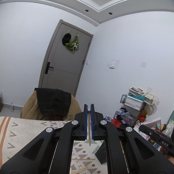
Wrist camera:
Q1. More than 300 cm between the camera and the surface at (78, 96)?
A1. No.

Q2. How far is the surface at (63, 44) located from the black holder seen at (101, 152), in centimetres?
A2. ~174.0 cm.

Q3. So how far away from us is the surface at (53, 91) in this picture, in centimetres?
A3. ~66.5 cm.

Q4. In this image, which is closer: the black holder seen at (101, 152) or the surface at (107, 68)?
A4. The black holder seen at (101, 152).

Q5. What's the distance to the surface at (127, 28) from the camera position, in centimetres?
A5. ~95.6 cm.

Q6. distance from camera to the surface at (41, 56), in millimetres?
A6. ~1308 mm.

